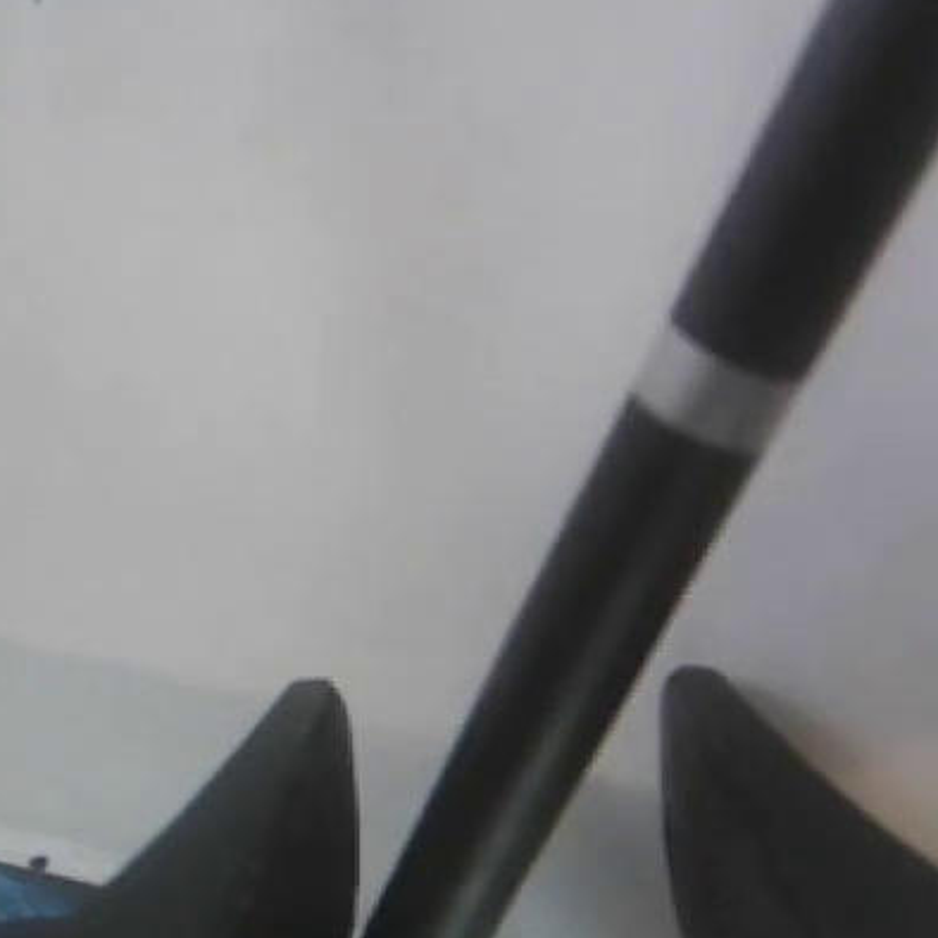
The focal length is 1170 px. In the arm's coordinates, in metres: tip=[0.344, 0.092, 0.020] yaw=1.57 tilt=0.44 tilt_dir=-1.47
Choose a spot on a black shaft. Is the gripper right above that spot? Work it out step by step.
Black shaft: pixel (920, 5)
Going straight down, the gripper lands at: (553, 702)
Gap right in the picture ~ 0.028 m
Gap up in the picture ~ 0.075 m
Picture right, in the arm's axes = (cos(yaw), sin(yaw)) = (cos(1.57), sin(1.57)) = (0.001, 1.000)
Picture up, in the arm's axes = (-sin(yaw), cos(yaw)) = (-1.000, 0.001)
Move = gap right * picture right + gap up * picture up = 0.028 * (0.001, 1.000) + 0.075 * (-1.000, 0.001) = (-0.075, 0.028) m
Target = tip + move = (0.344, 0.092) + (-0.075, 0.028) = (0.269, 0.120) m
Length of the move = sqrt((-0.075)**2 + 0.028**2) = 0.080 m
Lined up (within 0.02 m)? 0.080 >= 0.02, so no
